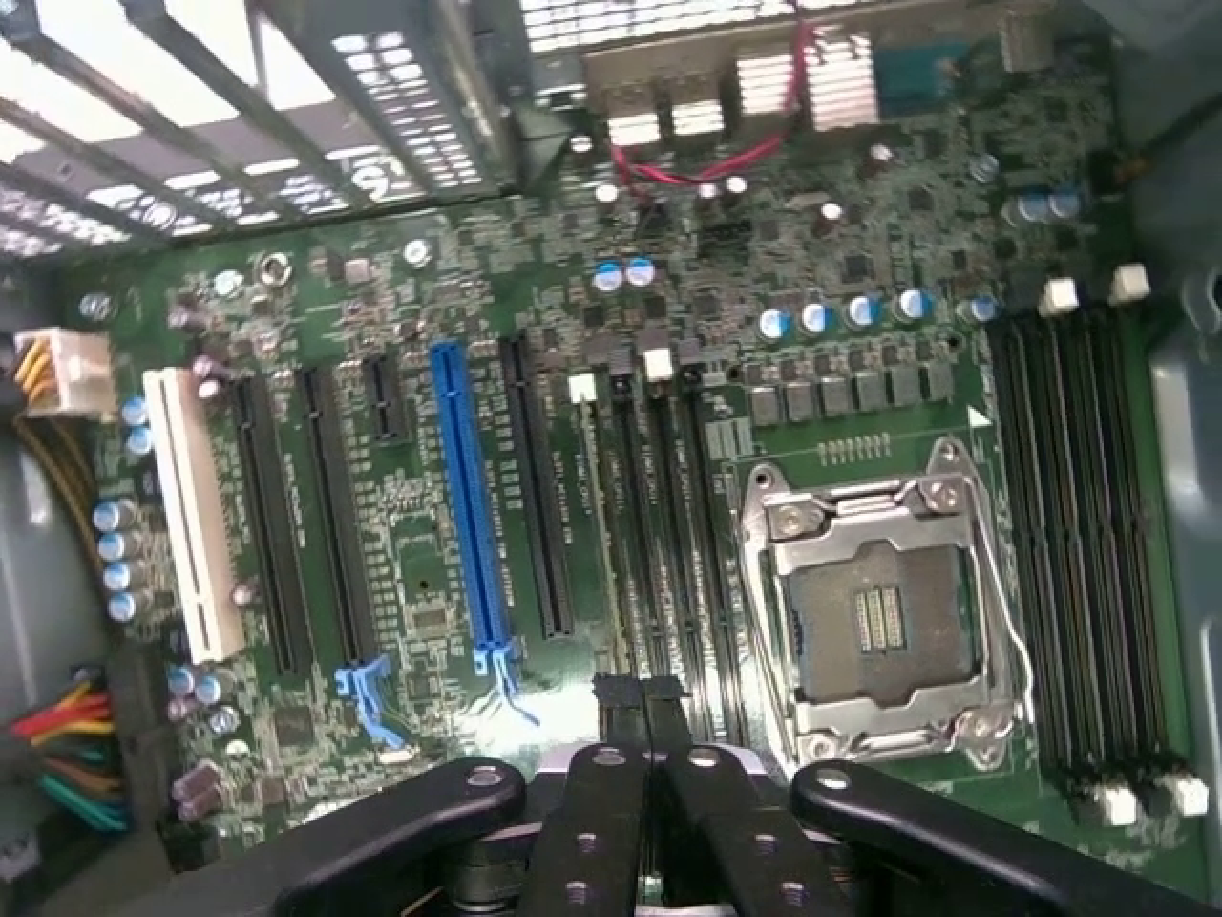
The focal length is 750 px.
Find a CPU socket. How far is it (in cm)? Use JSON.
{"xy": [884, 635], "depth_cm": 22.7}
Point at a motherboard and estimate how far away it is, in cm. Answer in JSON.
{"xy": [745, 434], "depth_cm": 22.8}
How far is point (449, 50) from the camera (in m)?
0.14
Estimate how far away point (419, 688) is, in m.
0.23
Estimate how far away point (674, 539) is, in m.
0.23
